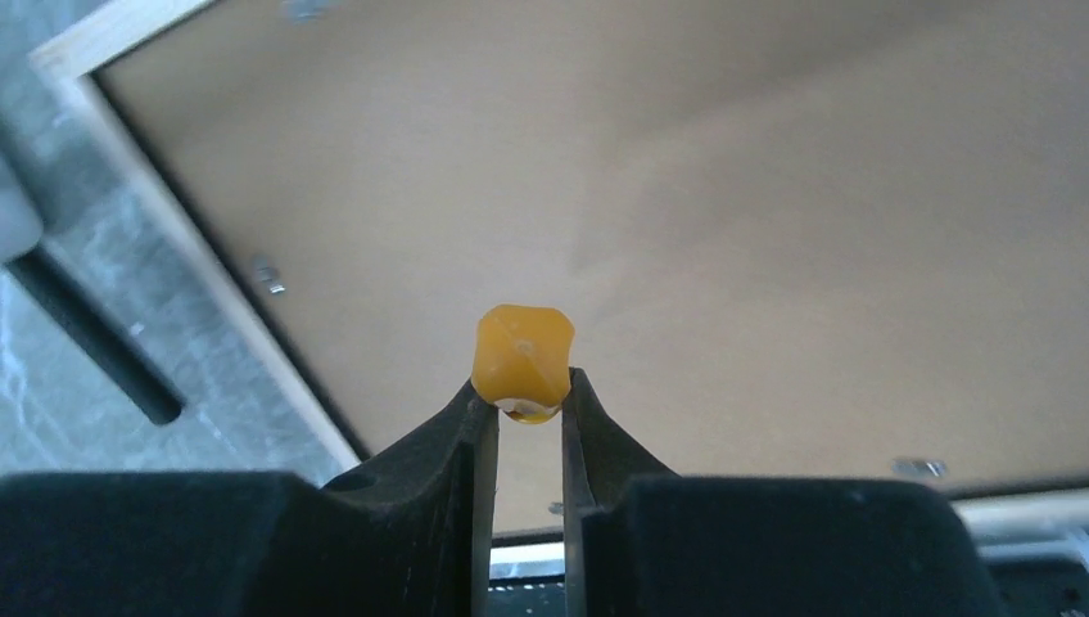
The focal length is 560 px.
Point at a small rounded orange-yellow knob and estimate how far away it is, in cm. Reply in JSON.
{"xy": [519, 378], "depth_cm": 10.9}
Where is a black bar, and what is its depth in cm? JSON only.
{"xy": [39, 275], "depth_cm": 31.4}
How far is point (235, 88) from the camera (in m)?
0.224
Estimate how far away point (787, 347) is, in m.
0.239
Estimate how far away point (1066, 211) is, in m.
0.191
